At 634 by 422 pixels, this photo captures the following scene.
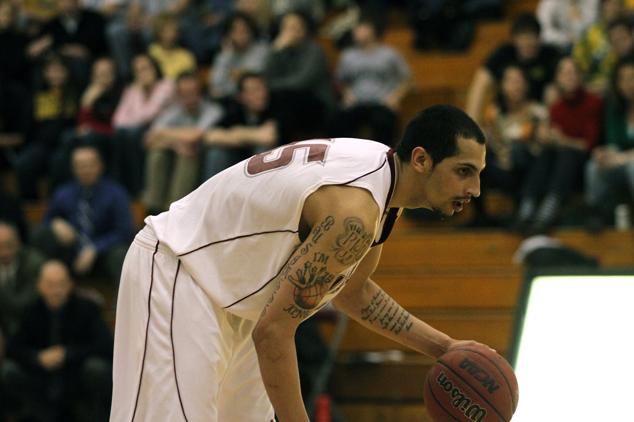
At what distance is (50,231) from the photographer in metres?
17.6

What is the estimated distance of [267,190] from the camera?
20.4ft

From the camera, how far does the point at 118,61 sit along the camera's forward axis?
22953mm

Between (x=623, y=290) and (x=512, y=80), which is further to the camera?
(x=512, y=80)

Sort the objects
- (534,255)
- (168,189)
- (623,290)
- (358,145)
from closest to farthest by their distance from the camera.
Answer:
1. (358,145)
2. (623,290)
3. (534,255)
4. (168,189)

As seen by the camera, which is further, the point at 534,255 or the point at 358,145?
the point at 534,255

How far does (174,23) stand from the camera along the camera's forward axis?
69.7ft

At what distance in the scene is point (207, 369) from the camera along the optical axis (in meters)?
6.29

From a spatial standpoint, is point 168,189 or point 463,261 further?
point 168,189

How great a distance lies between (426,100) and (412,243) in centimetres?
395

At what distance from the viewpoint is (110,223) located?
17578 mm

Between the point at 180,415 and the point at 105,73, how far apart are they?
14.8 metres

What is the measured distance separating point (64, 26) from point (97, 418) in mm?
10151

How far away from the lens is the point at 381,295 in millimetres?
7301

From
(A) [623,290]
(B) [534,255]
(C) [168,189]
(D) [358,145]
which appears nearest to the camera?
(D) [358,145]

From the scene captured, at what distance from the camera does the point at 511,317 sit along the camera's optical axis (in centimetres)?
1496

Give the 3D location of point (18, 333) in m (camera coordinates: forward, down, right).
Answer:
(15.46, 1.12, -2.73)

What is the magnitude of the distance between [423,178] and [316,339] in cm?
858

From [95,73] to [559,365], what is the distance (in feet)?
37.4

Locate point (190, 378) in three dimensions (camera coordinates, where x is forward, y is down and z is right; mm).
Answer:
(6238, 616, -464)

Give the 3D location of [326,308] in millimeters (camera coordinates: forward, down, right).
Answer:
(15859, 916, 85)

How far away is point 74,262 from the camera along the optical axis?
56.5ft

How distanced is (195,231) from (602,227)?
8961mm
